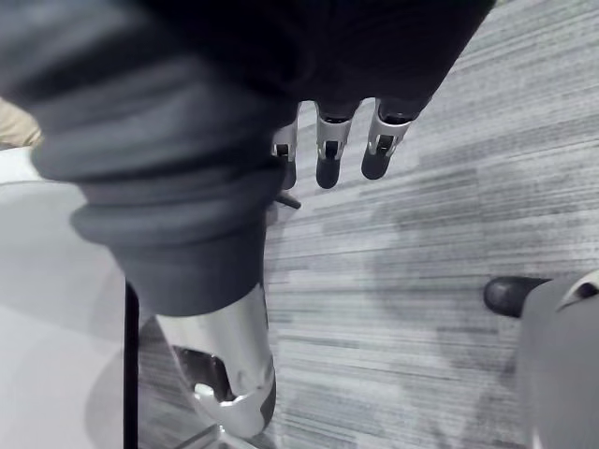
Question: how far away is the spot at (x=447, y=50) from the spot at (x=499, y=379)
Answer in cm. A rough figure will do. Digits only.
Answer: 60

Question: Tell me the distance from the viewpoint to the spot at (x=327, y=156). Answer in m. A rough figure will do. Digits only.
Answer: 0.17

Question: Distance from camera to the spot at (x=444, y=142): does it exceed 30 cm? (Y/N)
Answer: Y

